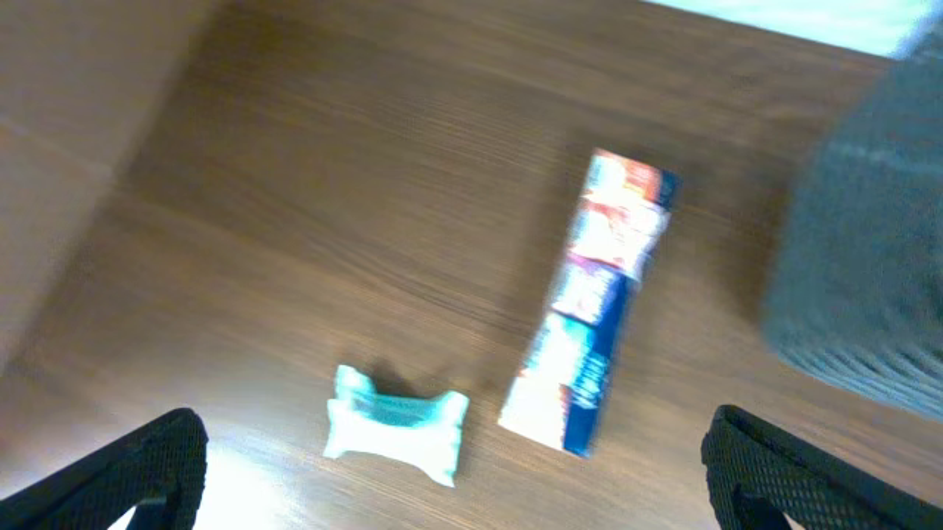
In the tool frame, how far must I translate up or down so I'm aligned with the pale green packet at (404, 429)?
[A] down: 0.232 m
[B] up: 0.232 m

A

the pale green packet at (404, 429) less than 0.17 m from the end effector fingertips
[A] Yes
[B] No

B

